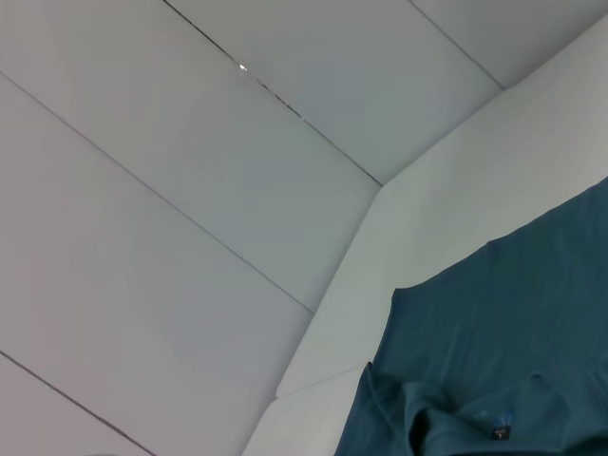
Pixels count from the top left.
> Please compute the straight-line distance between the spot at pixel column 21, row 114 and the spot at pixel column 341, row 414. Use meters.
0.740 m
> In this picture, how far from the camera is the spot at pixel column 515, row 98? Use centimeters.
100.0 cm
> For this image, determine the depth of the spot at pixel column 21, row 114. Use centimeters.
100.5 cm
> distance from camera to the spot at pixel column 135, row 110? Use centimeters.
110.6 cm
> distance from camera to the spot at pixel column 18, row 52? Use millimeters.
1032 mm
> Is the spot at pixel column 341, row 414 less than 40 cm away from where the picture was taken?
no
